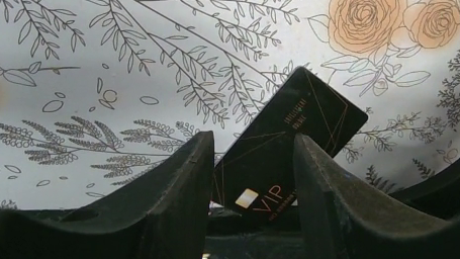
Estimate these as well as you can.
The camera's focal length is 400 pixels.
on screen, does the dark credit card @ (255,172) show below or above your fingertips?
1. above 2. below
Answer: 2
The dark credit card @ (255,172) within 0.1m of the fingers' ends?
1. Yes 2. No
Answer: 1
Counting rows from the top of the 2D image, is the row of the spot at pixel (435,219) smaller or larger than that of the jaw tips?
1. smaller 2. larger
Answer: 2
